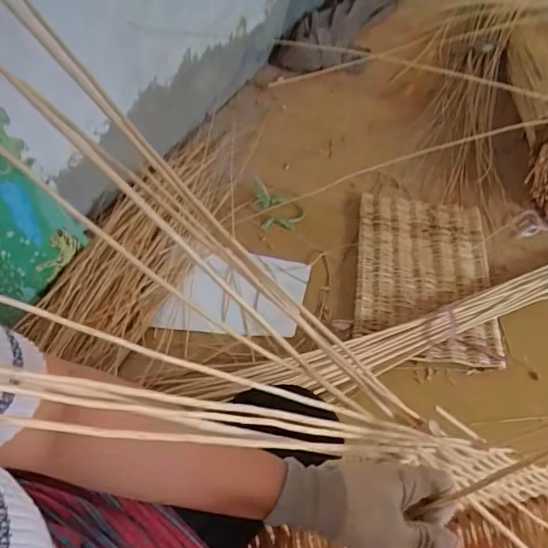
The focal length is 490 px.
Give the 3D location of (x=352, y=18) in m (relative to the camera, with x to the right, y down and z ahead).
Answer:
(0.317, -1.030, 1.964)

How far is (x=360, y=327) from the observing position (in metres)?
1.07

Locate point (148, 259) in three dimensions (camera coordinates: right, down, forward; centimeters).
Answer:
(-29.5, -3.5, 114.5)

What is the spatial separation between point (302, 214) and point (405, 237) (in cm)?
27.3

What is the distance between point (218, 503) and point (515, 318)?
2.954ft

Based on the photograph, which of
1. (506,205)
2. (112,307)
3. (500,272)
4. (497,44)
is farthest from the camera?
(497,44)

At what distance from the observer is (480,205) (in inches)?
52.68

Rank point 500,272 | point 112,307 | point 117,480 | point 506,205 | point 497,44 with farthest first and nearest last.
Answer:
1. point 497,44
2. point 506,205
3. point 500,272
4. point 112,307
5. point 117,480

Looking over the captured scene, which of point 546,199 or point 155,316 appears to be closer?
point 155,316

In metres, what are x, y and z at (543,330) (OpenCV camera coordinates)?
(0.591, 0.125, 1.066)

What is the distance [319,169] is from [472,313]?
637mm

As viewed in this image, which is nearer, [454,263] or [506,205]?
[454,263]

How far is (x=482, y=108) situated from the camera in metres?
1.44

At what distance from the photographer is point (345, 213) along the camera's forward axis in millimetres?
1300

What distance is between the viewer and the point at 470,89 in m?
1.54

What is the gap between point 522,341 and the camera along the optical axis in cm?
104.9

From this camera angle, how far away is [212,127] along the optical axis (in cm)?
151.6

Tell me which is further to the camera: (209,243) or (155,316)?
(155,316)

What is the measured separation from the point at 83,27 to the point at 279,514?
0.87m

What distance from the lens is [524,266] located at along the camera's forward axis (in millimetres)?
1175

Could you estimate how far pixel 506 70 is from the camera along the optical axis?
168.9 centimetres

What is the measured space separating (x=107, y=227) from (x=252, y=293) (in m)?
0.38

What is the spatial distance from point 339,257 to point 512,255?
419mm
